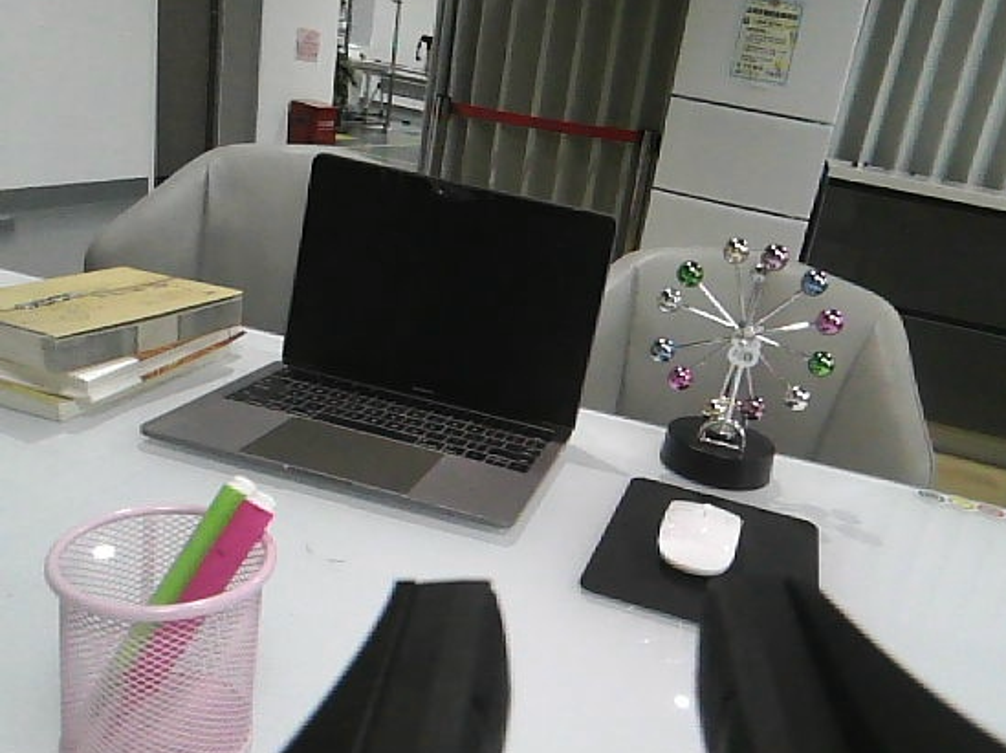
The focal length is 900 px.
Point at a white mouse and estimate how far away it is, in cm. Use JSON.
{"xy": [699, 532], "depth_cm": 66.6}
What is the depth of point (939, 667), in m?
0.600
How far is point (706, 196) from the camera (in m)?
3.265
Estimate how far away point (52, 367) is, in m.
0.697
